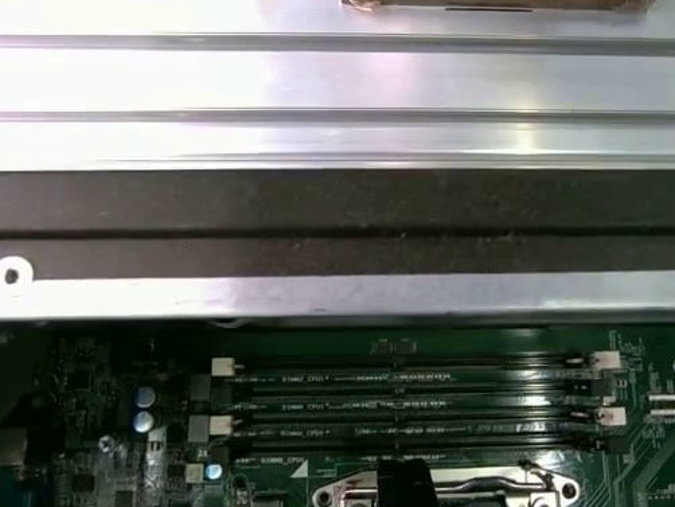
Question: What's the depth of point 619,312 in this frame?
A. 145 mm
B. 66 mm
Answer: B

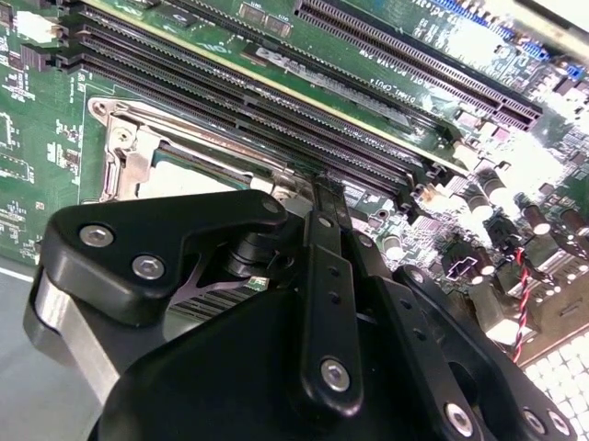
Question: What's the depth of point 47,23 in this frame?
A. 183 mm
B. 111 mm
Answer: B

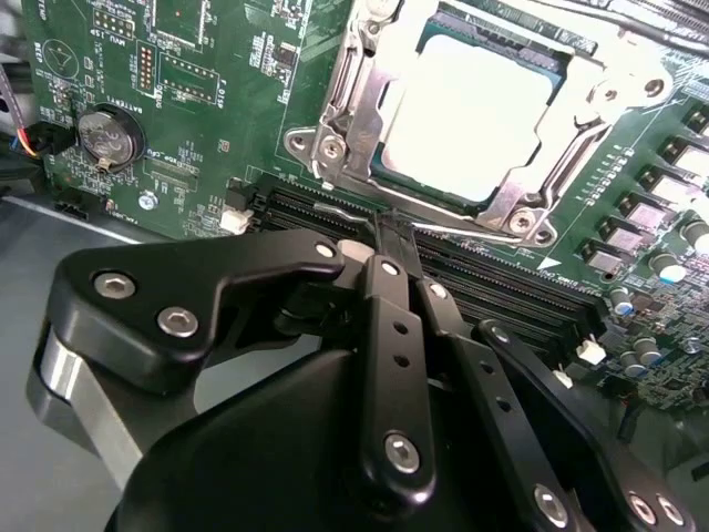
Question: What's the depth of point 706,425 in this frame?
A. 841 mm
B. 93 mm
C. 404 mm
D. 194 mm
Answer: D

